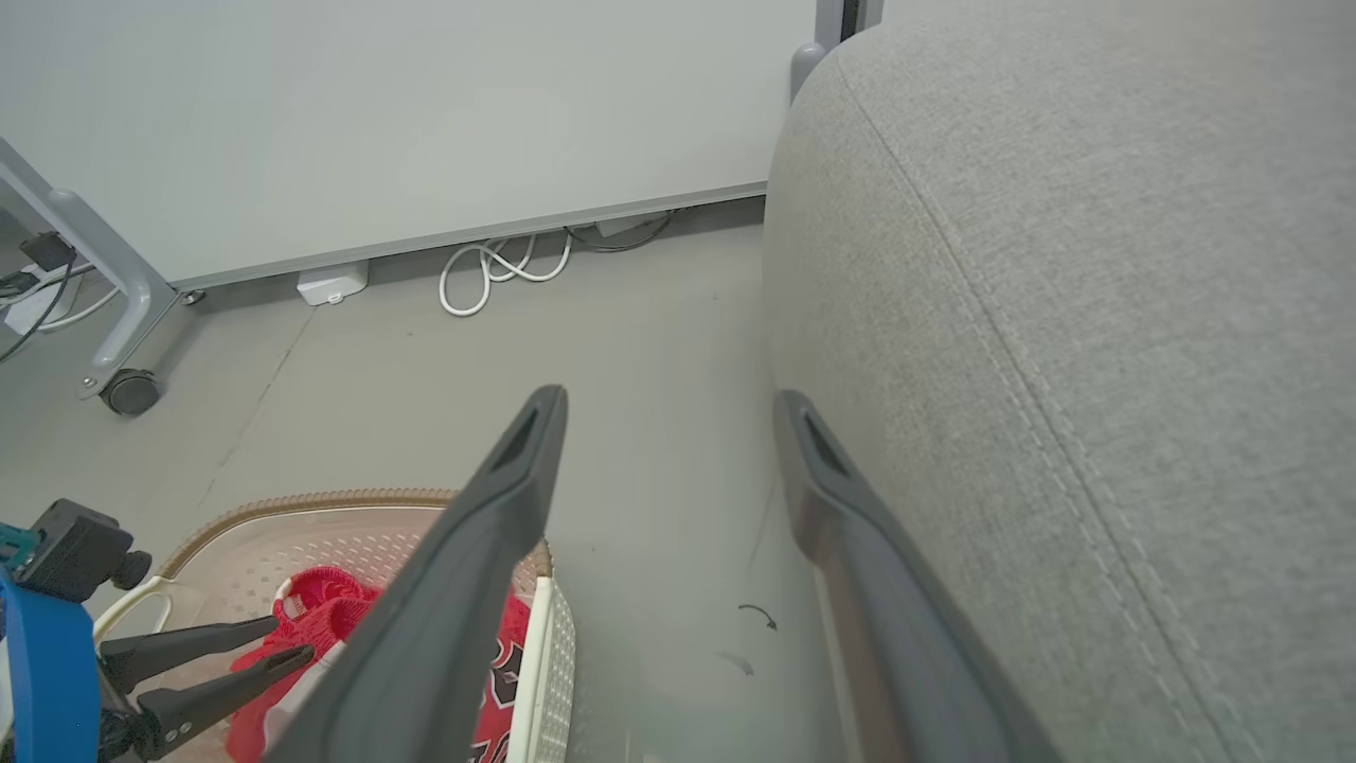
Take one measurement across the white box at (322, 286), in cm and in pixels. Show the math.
Actual size ≈ 9.7 cm
Opposite edges: (298, 291), (366, 278)
Size in pixels = √((366 - 298)² + (291 - 278)²) = 69 px
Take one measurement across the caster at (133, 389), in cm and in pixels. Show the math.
Actual size ≈ 6.6 cm
Opposite edges: (113, 410), (151, 373)
Size in pixels = √((151 - 113)² + (410 - 373)²) = 53 px
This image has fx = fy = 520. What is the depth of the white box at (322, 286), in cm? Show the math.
Depth = focal length · actual size / size in pixels = 520 · 9.7 / 69 = 73.1 cm
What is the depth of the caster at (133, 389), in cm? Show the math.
Depth = focal length · actual size / size in pixels = 520 · 6.6 / 53 = 64.8 cm
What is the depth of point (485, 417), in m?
0.596
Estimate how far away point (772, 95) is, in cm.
60.9
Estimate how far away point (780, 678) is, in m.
0.393
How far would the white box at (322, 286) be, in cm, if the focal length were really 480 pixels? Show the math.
Depth = focal length · actual size / size in pixels = 480 · 9.7 / 69 = 67.5 cm
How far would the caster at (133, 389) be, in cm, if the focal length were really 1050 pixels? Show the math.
Depth = focal length · actual size / size in pixels = 1050 · 6.6 / 53 = 130.8 cm
